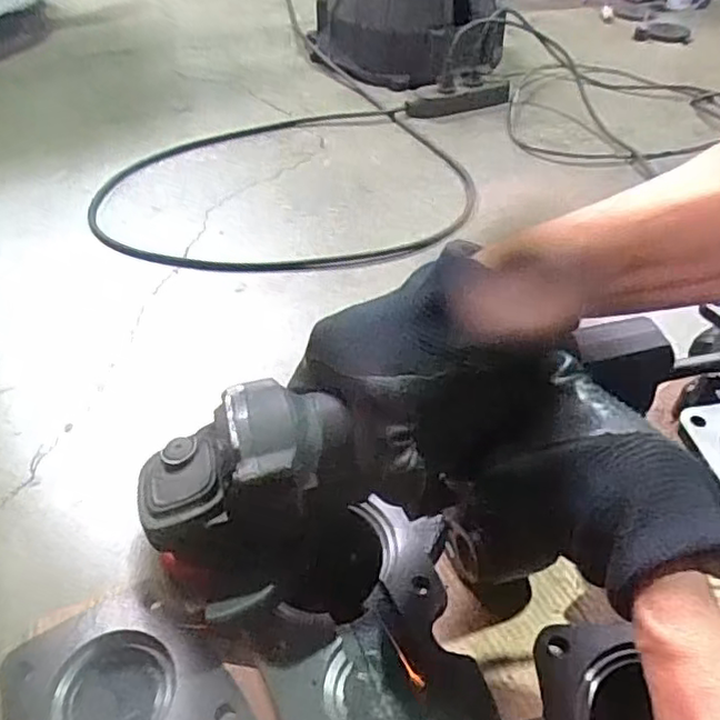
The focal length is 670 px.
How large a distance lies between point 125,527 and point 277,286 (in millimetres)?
345

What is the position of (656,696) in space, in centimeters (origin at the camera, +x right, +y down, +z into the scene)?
(10.3, 11.7, 23.3)

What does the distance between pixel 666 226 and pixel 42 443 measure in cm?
55.1

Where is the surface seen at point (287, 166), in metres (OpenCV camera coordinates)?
(-0.109, -0.290, 1.002)

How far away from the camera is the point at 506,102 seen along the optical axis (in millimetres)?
1172

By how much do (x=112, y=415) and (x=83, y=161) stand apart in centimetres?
55.5

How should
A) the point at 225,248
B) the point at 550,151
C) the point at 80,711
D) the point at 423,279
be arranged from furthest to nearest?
the point at 550,151 > the point at 225,248 > the point at 80,711 > the point at 423,279

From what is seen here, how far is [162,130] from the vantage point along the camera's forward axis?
1080 mm

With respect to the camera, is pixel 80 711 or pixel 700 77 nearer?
pixel 80 711

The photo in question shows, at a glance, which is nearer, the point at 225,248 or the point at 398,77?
the point at 225,248

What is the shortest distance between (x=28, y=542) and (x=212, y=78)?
0.939m

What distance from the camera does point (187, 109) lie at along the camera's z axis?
1.114m

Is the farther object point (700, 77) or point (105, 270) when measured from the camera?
point (700, 77)

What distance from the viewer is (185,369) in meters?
0.685

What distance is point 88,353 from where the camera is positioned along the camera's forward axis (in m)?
0.697

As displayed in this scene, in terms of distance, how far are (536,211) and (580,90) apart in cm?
48.3

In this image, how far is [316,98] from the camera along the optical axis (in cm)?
117.7

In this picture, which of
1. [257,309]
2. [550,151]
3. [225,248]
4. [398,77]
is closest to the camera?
[257,309]

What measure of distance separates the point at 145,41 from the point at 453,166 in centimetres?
83.3

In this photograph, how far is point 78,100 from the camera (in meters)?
1.153

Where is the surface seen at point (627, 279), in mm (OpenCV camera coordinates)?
(114, -34, 286)

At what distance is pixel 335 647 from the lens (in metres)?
0.348

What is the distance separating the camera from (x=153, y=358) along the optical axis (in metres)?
0.692
